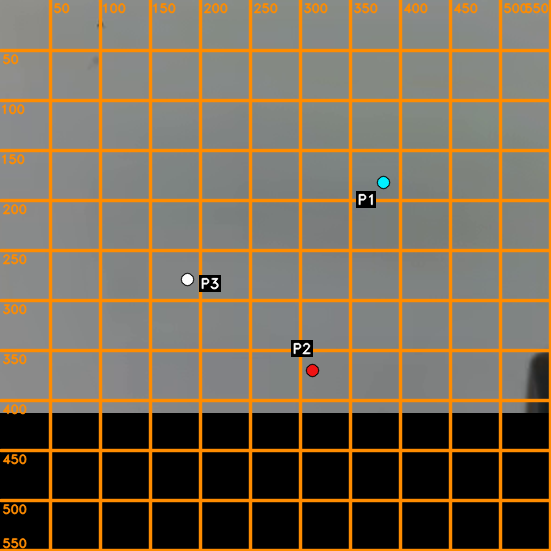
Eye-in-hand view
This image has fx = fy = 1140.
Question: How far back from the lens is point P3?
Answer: Depth: 516 mm.

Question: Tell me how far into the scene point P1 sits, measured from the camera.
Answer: Roughly 526 mm.

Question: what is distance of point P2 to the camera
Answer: That's 495 mm.

